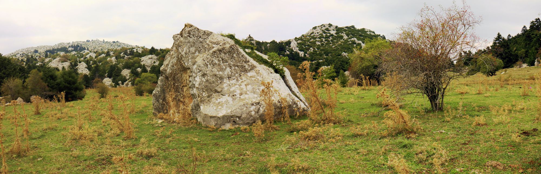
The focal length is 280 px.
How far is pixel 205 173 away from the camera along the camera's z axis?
6.79 metres

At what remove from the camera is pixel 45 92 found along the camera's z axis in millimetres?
28844

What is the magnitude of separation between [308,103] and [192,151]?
881cm

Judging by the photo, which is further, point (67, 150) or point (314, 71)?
point (314, 71)

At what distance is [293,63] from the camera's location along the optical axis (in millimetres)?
59656

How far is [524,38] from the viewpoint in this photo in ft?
174

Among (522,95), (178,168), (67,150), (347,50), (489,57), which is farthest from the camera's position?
(347,50)

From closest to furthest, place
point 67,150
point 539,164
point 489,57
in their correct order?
point 539,164 → point 67,150 → point 489,57

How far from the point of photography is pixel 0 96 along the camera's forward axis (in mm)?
33000

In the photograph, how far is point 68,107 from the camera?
22172 mm

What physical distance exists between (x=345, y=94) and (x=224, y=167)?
53.2 feet

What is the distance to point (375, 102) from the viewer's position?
16406mm

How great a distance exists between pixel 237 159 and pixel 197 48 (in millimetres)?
8797

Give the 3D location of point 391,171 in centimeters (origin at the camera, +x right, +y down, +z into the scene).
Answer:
(262, 183, 598)

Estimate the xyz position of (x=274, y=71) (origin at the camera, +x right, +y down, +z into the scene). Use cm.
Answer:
(21, -91, 1591)

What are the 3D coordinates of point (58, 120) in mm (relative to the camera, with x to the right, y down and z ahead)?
(-12295, 1933, 15992)

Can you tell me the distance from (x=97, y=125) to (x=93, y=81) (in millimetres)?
54818

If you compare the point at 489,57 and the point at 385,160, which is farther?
the point at 489,57

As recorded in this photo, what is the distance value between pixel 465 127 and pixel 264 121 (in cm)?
736

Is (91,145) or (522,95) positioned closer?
(91,145)

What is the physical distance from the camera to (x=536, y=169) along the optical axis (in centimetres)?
523

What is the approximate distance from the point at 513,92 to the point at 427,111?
28.3 ft

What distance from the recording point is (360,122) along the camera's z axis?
11.2 m
